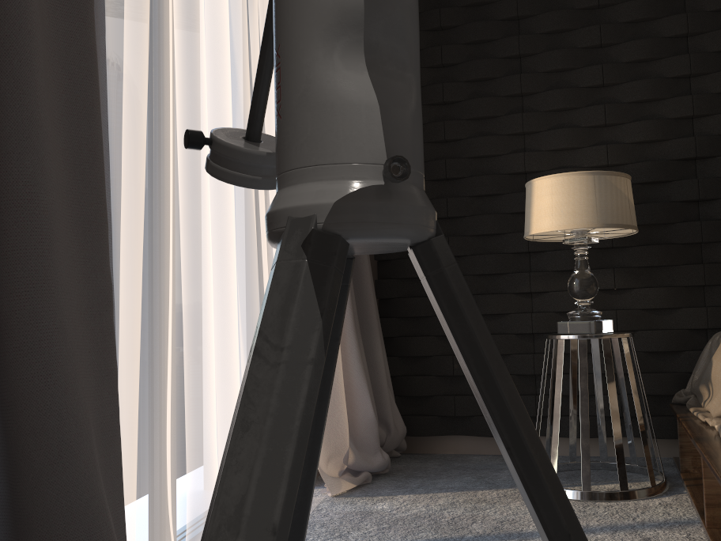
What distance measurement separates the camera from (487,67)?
3.47 m

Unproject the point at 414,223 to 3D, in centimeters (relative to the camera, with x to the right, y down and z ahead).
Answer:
(3, -3, 38)

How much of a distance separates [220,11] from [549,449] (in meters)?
2.16

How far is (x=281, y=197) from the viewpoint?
0.40 meters

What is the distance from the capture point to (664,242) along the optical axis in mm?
3166

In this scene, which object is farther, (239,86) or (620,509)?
(620,509)

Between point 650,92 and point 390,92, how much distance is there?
126 inches

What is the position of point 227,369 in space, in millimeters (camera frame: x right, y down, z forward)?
(-352, 264, 1895)

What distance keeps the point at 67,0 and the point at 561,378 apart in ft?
7.07

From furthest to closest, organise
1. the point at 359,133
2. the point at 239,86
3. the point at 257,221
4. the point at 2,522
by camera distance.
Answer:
1. the point at 257,221
2. the point at 239,86
3. the point at 2,522
4. the point at 359,133

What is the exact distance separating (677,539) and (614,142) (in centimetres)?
192

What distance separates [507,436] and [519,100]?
328 centimetres

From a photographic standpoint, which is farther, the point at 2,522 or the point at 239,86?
the point at 239,86

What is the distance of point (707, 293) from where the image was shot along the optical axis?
3.10 meters

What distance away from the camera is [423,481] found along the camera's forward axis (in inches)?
116

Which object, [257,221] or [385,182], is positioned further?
[257,221]

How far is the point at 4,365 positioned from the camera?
0.90 meters

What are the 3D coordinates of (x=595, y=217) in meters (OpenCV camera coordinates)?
(0.90, -0.20, 2.60)

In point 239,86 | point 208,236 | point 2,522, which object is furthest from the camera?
point 239,86

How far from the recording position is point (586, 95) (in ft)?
10.9

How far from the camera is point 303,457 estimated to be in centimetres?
33

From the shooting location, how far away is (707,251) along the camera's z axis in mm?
3104

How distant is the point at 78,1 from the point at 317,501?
209 cm
